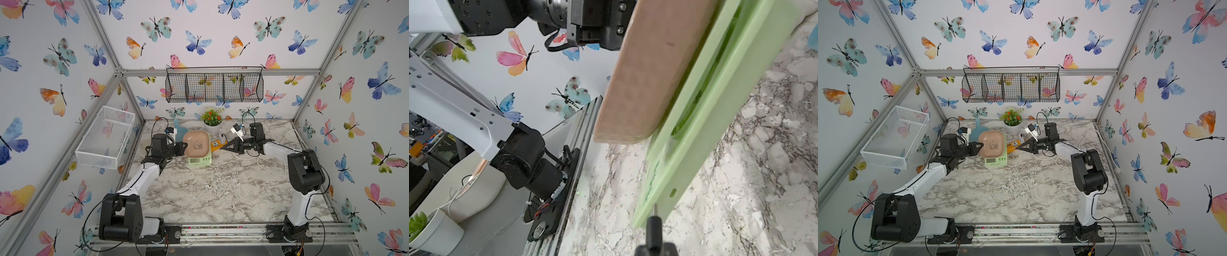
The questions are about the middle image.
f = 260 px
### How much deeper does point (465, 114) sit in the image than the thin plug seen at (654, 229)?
roughly 357mm

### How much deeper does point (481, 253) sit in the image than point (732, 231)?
roughly 362mm

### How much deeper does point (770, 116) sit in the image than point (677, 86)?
roughly 187mm

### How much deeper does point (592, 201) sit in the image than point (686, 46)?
roughly 354mm

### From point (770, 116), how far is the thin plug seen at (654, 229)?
roughly 305mm

